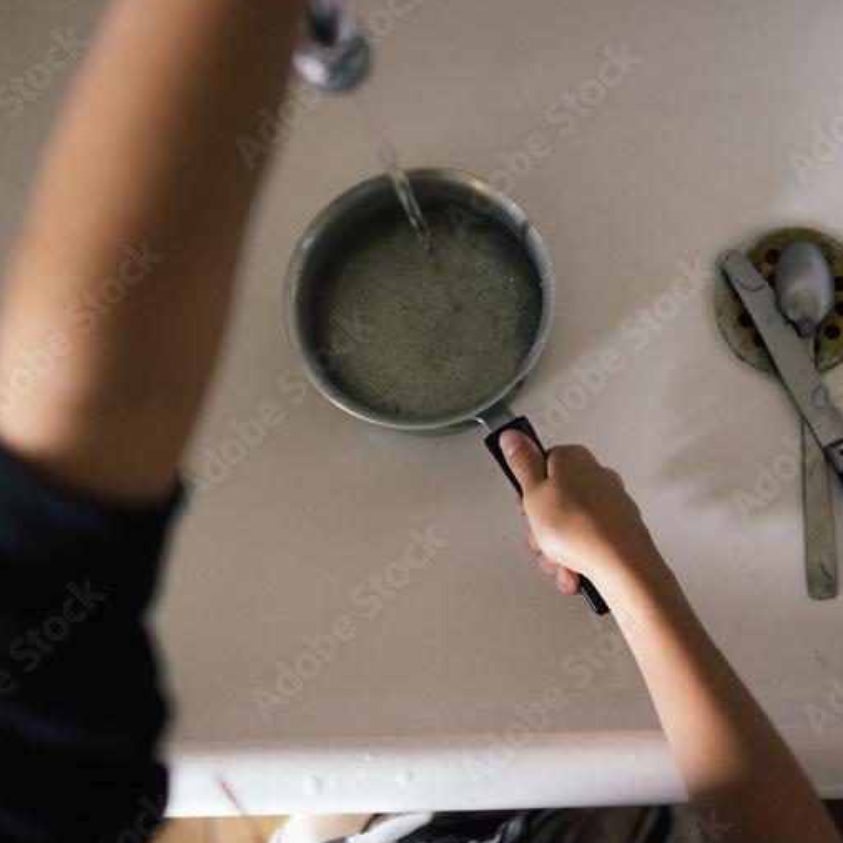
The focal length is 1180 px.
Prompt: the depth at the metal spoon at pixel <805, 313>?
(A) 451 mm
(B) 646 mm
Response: (B)

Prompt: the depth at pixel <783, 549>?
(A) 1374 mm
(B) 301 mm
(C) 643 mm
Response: (C)

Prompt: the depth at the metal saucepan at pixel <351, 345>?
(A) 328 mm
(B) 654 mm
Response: (B)

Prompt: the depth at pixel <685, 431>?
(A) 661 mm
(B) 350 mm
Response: (A)

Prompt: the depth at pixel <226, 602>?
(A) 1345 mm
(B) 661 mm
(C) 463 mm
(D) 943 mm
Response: (B)

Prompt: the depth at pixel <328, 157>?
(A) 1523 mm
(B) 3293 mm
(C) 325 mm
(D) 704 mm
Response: (D)

